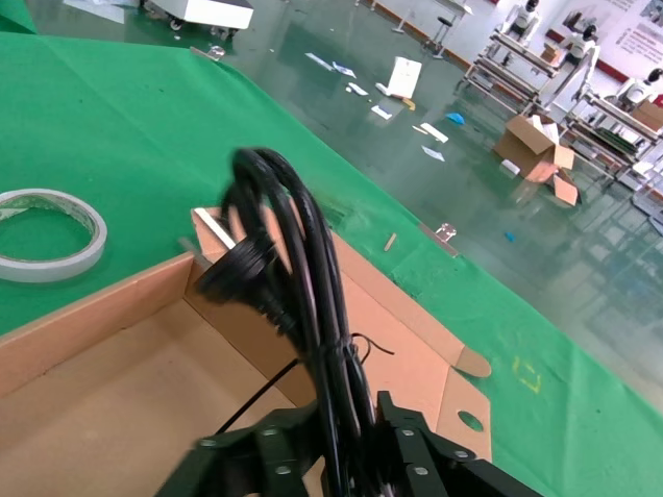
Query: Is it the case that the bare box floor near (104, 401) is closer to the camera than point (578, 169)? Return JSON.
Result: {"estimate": true}
